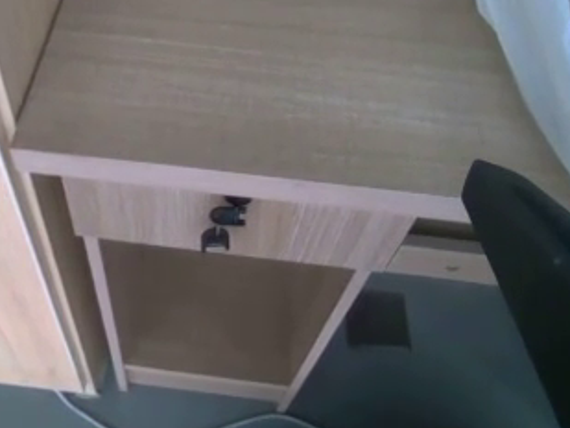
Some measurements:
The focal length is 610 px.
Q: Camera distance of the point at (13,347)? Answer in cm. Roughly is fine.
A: Roughly 76 cm from the viewpoint.
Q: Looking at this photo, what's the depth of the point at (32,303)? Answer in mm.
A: Looks like 645 mm.
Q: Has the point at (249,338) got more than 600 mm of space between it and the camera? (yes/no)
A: Yes
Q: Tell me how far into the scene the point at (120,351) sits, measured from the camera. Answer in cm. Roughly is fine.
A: 85 cm from the camera.
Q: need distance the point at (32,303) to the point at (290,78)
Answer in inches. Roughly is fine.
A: approx 15 in
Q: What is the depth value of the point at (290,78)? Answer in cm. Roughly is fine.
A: The camera is 50 cm from the point at (290,78).
